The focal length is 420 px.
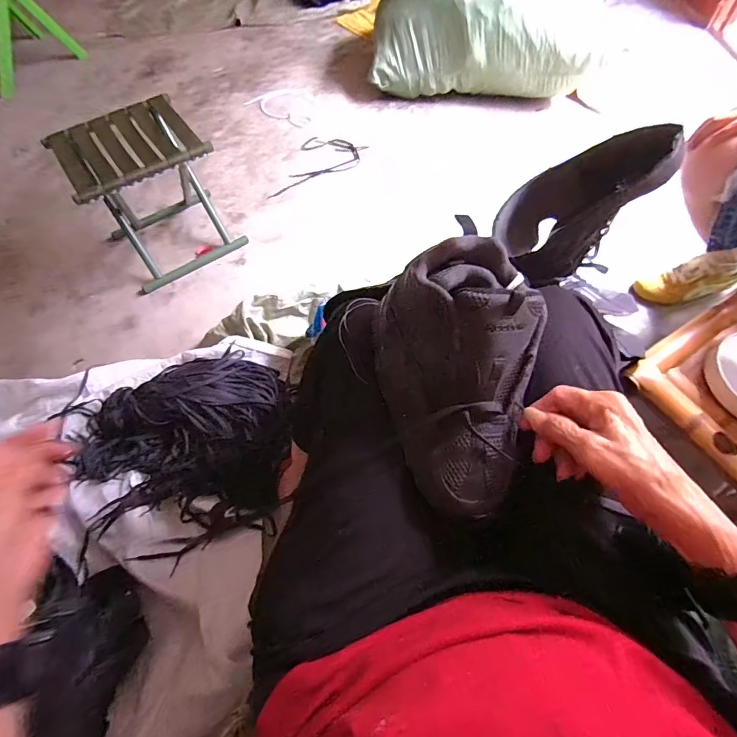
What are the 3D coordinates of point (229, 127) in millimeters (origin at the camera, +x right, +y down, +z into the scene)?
(-492, -856, 1468)

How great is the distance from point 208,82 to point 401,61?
2.552 ft

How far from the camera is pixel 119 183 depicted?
883 mm

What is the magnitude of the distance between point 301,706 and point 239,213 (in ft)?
4.064

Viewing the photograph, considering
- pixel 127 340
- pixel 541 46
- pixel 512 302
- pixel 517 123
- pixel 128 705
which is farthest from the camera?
pixel 517 123

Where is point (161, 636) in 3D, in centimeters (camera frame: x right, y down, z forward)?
(-34.0, 43.9, 69.7)

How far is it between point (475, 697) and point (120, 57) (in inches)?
95.56

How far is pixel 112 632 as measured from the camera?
2.299ft

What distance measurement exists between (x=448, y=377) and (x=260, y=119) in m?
1.515

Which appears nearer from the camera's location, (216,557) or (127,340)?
(216,557)

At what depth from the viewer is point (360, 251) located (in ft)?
3.728

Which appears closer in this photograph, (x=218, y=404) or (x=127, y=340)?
(x=218, y=404)

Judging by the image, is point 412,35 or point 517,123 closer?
point 412,35

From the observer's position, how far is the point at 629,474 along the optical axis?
29.9 cm

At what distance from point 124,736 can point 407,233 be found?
112.7 centimetres

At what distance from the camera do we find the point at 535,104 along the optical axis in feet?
4.945

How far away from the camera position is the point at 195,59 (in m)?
1.713

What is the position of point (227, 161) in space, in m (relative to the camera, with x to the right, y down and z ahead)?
(-0.467, -0.684, 1.372)

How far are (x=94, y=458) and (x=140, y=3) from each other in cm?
235.9

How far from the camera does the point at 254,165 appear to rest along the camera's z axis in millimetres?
1347

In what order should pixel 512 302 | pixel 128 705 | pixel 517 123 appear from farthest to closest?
1. pixel 517 123
2. pixel 128 705
3. pixel 512 302

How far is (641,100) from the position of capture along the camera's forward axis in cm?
158.0

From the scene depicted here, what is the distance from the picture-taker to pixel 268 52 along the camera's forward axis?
68.80 inches
